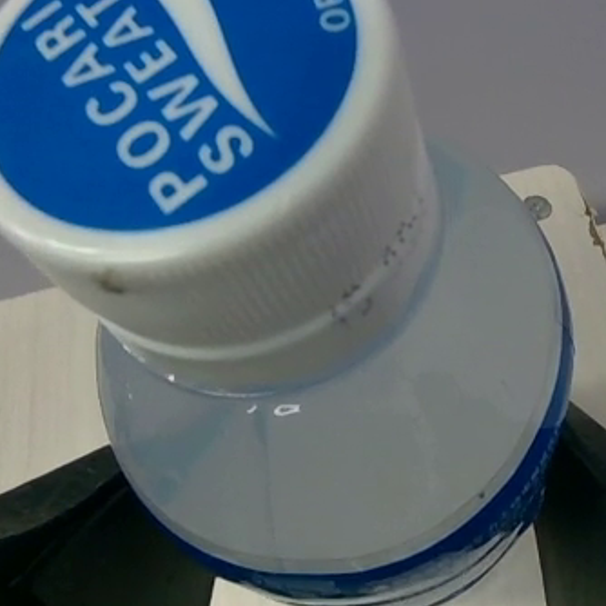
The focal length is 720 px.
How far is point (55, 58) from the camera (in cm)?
6.2
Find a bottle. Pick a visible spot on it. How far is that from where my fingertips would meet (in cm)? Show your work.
Where the fingertips would meet: pixel (381, 397), depth ≈ 14.9 cm
Bottle: pixel (325, 298), depth ≈ 6.6 cm
Forward = object depth - fingertip depth = 6.6 - 14.9 = -8.3 cm
Right of the fingertips ≈ -0.2 cm
Down from the fingertips ≈ -1.9 cm
Straight-line distance = √(forward² + right² + down²) = √((-8.3)² + (-0.2)² + (-1.9)²) = 8.5 cm
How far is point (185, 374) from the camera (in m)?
0.075
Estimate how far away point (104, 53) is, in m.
0.061
